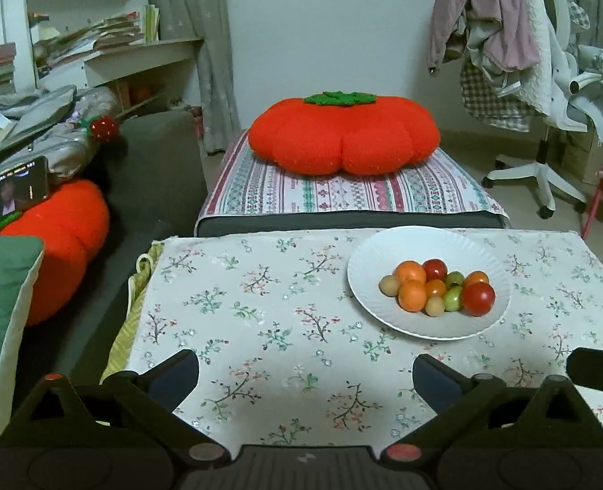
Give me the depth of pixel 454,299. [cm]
36.1 centimeters.
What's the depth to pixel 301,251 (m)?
0.491 meters.
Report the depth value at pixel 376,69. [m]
1.717 meters.
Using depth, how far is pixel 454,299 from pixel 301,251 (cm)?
22.8 centimeters.
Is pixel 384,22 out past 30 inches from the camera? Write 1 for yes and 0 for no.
1
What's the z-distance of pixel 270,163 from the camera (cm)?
65.1 centimeters.
